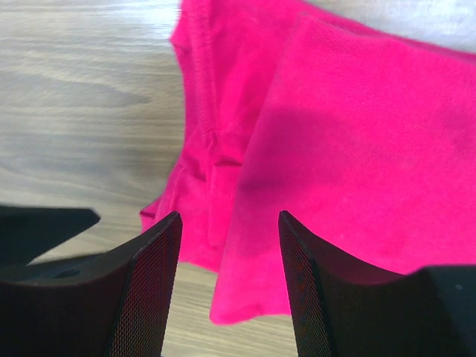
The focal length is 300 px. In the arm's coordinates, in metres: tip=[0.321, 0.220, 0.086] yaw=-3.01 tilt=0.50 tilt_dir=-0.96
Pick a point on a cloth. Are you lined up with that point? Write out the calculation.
Cloth: at (328, 119)
Going straight down, the gripper lands at: (246, 186)
Gap right in the picture ≈ 0.045 m
Gap up in the picture ≈ 0.042 m
Picture right, in the arm's axes = (cos(yaw), sin(yaw)) = (cos(-3.01), sin(-3.01)) = (-0.991, -0.131)
Picture up, in the arm's axes = (-sin(yaw), cos(yaw)) = (0.131, -0.991)
Move = gap right * picture right + gap up * picture up = 0.045 * (-0.991, -0.131) + 0.042 * (0.131, -0.991) = (-0.039, -0.048) m
Target = tip + move = (0.321, 0.220) + (-0.039, -0.048) = (0.282, 0.172) m
Distance to move = sqrt((-0.039)^2 + (-0.048)^2) = 0.062 m
Lined up (within 0.02 m)? 0.062 >= 0.02, so no
